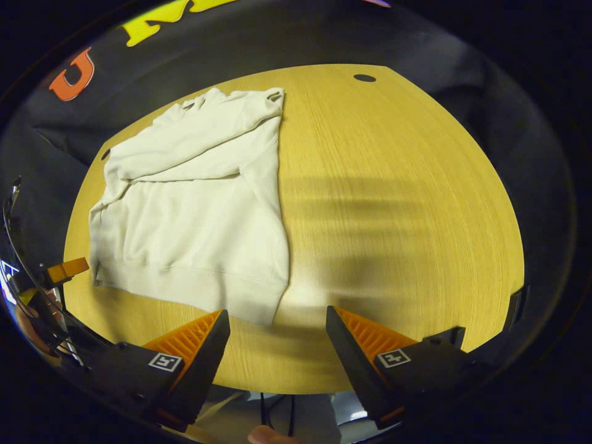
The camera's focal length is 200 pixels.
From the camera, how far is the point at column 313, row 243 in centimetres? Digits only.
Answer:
20.3
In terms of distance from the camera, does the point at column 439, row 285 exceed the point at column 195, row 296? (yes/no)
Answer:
No.
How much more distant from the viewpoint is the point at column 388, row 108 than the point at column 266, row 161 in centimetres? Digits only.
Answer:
3.6
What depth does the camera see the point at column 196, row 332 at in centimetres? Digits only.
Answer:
9.3
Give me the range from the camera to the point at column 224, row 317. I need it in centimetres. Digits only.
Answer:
12.4
